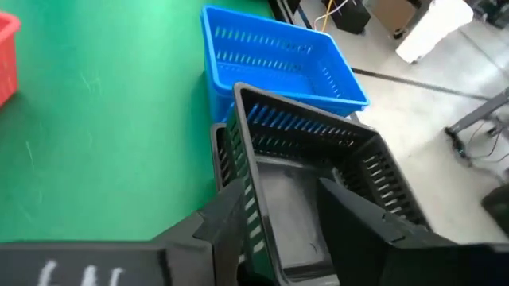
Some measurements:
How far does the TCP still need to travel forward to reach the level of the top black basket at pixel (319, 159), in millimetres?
124 mm
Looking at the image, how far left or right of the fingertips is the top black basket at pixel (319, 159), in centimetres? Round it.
Right 5 cm
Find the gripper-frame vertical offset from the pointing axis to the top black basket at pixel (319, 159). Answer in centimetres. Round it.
Down 4 cm
